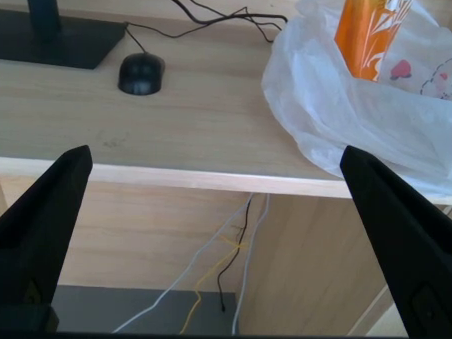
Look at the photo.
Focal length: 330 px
Question: Give me the depth of the bag at pixel (x=405, y=113). Use cm. Leave out the unit.
Answer: 21.3

Question: Judging by the image, how wide do you think the mouse at pixel (x=142, y=73) is (cm)? Leave out the unit.
Answer: 4.9

